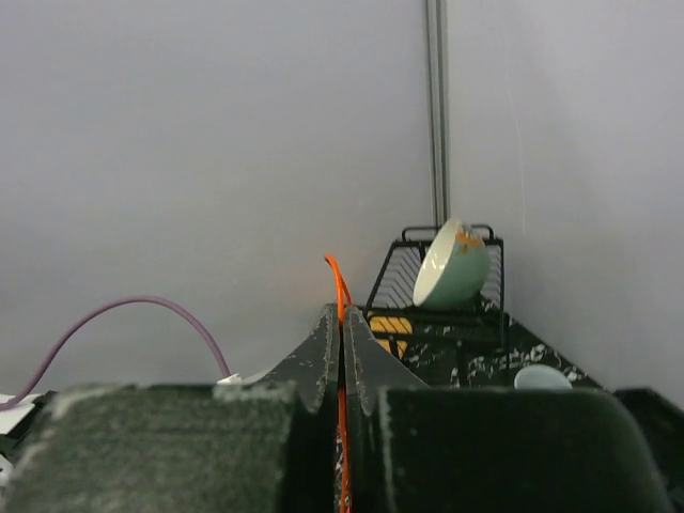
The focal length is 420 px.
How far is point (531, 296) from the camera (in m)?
0.83
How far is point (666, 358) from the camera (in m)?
0.61
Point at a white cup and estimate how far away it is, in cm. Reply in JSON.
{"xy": [535, 376], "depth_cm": 69.1}
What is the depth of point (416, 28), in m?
0.76
